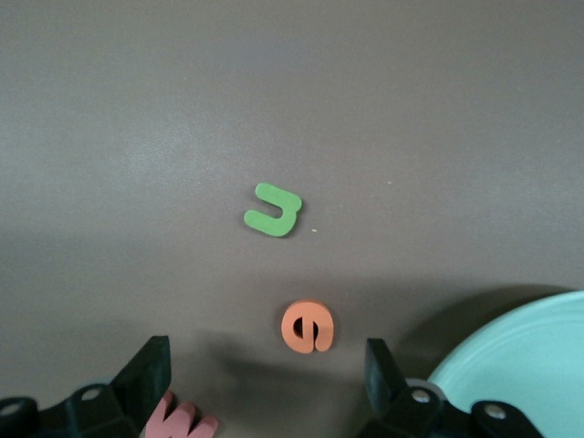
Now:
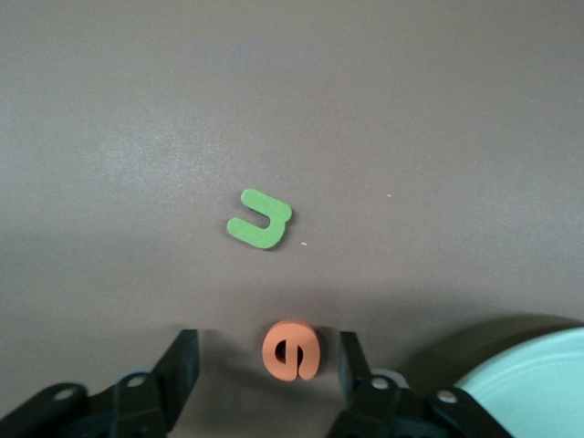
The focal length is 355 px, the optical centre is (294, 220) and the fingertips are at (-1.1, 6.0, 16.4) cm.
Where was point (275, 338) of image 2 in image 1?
[292, 316]
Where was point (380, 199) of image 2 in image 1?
[382, 186]
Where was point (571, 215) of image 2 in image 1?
[558, 192]
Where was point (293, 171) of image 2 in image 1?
[301, 164]
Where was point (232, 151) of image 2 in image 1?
[244, 149]
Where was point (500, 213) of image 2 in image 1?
[492, 193]
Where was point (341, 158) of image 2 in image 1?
[345, 150]
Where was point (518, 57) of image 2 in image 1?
[505, 48]
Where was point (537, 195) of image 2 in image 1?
[526, 175]
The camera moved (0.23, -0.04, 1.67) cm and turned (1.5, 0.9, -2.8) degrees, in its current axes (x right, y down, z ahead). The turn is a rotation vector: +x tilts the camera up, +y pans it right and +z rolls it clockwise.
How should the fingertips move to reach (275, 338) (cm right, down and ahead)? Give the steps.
In image 1: (292, 316)
Lens distortion: small
Corrected for the turn = (292, 316) rotated by (-1.5, -0.9, 2.8) degrees = (281, 326)
Disparity in y = 326 − 338 = -12 px
Pixels from centre = 326 − 220 = 106 px
Depth = (focal length × move down − pixels from centre × move ahead) ÷ disparity = (355 × (-0.04) − 106 × 1.67) ÷ (-12) = (-14.2 − 177.02) ÷ (-12) = -191.22 ÷ (-12) = 15.9 cm
Right of the camera = (x − centre x) × depth ÷ focal length = (275 − 294) × 15.9 ÷ 355 = -0.9 cm
Down from the camera = (y − centre y) × depth ÷ focal length = (338 − 220) × 15.9 ÷ 355 = 5.3 cm
Offset = (right, down, depth) − fingertips = (-0.9, 5.3, 15.9) − (-1.1, 6.0, 16.4) = (0.2, -0.7, -0.5) cm
Between the fingers? yes
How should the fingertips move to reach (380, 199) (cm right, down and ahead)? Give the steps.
In image 1: (382, 186)
Lens distortion: small
Corrected for the turn = (382, 186) rotated by (-1.5, -0.9, 2.8) degrees = (377, 200)
Disparity in x = 377 − 380 = -3 px, too small to triangulate
Depth by eye ≈ 16.5 cm
Right of the camera = (x − centre x) × depth ÷ focal length = (380 − 294) × 16.5 ÷ 355 = 4.0 cm
Down from the camera = (y − centre y) × depth ÷ focal length = (199 − 220) × 16.5 ÷ 355 = -1.0 cm
Offset = (right, down, depth) − fingertips = (4.0, -1.0, 16.5) − (-1.1, 6.0, 16.4) = (5.1, -7.0, 0.1) cm
Between the fingers? no
